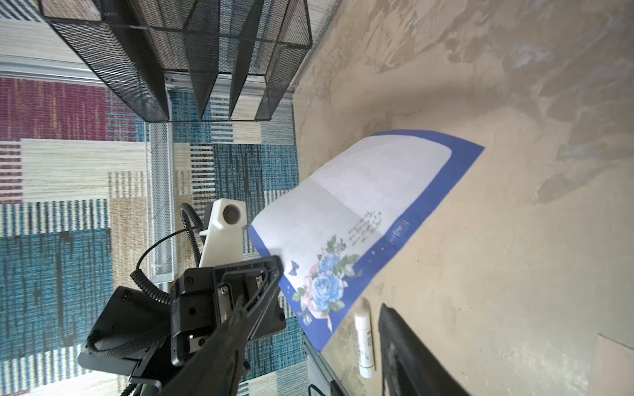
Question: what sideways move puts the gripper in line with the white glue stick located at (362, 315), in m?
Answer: right: 0.082

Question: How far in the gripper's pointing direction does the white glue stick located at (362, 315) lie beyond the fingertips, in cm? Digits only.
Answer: 17.9

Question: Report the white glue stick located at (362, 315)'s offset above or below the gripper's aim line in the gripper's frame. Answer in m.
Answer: down: 0.239

